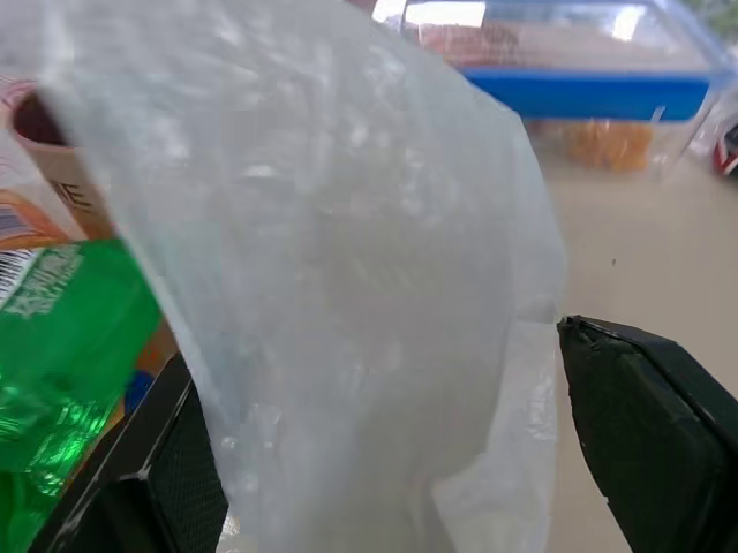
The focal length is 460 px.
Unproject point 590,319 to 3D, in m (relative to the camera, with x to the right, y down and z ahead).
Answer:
(0.046, 0.009, 0.091)

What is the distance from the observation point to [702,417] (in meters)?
0.062

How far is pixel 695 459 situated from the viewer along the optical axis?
61mm

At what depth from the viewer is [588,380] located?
3.39 inches

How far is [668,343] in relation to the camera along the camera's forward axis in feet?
0.251

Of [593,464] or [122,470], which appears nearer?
[122,470]

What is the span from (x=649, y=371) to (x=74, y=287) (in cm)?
14.2

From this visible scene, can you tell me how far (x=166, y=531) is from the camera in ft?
0.204

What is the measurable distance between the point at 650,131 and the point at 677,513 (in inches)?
9.72

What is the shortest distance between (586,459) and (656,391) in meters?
0.027

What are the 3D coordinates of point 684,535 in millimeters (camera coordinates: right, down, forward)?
(45, 36, 62)

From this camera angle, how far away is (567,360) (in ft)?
0.313

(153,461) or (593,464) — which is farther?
(593,464)

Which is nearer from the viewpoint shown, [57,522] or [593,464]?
[57,522]

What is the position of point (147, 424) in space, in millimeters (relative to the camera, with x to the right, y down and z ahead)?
(-30, 21, 63)

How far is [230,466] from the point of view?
0.237 ft

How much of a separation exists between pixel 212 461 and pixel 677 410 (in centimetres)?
7.0

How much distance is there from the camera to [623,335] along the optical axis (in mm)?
80

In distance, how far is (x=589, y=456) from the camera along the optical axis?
86mm
